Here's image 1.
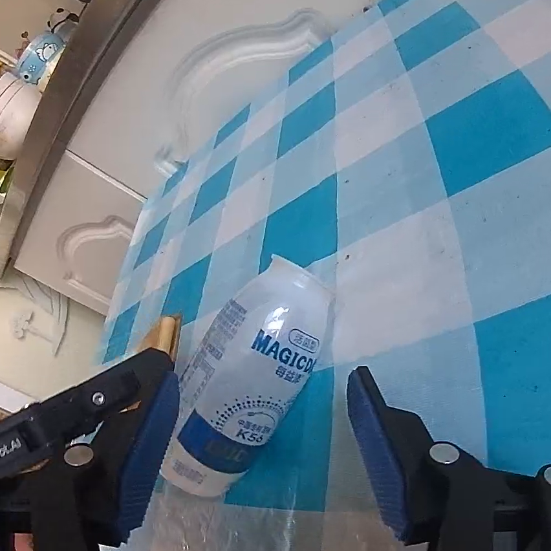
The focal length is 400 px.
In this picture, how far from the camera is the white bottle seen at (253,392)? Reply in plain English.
The camera is separated from the white bottle seen at (253,392) by 13.7 centimeters.

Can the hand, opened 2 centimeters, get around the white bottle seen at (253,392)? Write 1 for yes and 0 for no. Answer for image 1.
0

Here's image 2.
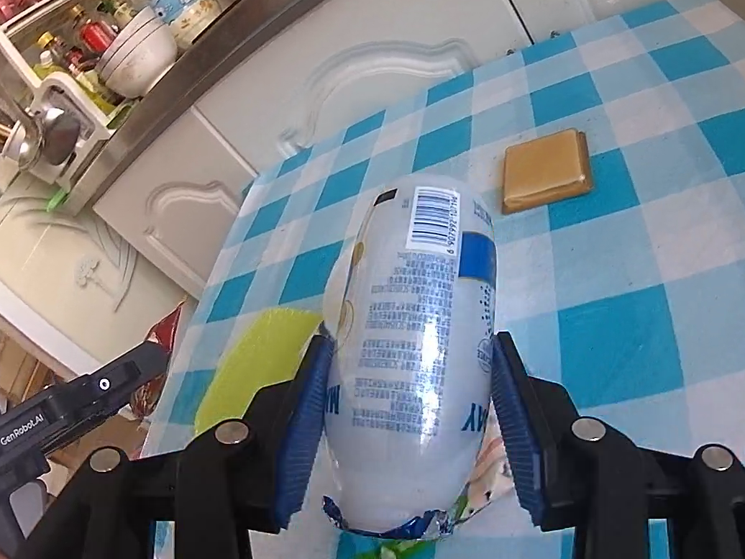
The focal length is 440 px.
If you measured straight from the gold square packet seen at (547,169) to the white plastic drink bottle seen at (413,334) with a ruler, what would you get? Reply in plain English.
The straight-line distance between the gold square packet seen at (547,169) and the white plastic drink bottle seen at (413,334) is 21.0 centimeters.

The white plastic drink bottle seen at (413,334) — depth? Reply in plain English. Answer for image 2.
From the lens, the white plastic drink bottle seen at (413,334) is about 10.0 centimeters away.

